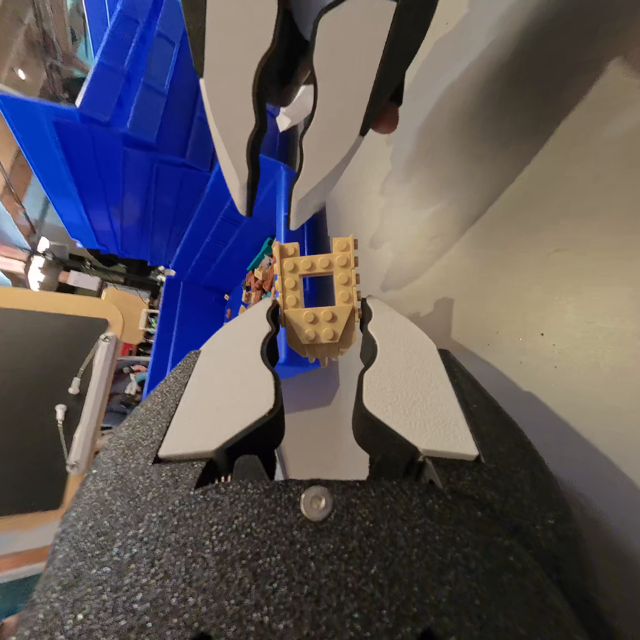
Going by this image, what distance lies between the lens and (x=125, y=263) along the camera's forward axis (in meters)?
2.087

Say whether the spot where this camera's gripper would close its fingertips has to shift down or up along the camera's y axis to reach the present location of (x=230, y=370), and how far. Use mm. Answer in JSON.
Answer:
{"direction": "down", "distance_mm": 25}

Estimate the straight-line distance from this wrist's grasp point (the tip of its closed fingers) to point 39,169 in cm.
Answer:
36.6

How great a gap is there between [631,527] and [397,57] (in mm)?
188

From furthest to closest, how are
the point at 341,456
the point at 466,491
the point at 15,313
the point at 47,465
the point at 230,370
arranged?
the point at 15,313
the point at 47,465
the point at 341,456
the point at 230,370
the point at 466,491

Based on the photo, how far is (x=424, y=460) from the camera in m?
0.062

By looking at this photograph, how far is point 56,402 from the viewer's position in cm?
41.2

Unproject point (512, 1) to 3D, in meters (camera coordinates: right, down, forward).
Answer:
(0.116, -0.192, 0.162)

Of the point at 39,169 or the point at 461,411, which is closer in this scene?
the point at 461,411

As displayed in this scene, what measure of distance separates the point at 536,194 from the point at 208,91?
0.521 feet

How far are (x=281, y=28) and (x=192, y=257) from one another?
341 mm

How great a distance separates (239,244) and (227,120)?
0.259 metres

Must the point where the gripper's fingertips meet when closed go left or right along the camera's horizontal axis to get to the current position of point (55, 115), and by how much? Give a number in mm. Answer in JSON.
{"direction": "left", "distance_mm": 228}

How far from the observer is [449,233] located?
0.543 feet

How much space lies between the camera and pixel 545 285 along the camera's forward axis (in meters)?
0.122

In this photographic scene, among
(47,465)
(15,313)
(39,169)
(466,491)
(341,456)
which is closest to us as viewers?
(466,491)

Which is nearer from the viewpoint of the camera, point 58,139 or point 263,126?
point 263,126

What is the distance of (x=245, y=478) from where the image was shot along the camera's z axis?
0.056 meters

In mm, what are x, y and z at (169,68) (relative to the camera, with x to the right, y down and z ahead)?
(-158, -263, 281)

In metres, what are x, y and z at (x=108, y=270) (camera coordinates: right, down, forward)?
(-1.075, -0.252, 1.367)

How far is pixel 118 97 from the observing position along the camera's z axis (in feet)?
0.825

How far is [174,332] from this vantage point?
421 millimetres

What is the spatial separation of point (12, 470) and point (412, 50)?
62.1cm

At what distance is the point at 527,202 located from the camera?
13.5 cm

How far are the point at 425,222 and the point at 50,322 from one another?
57.5cm

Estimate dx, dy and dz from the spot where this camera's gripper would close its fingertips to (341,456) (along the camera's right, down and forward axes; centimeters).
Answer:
(1.7, 11.2, 5.7)

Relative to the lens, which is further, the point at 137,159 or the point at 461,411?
the point at 137,159
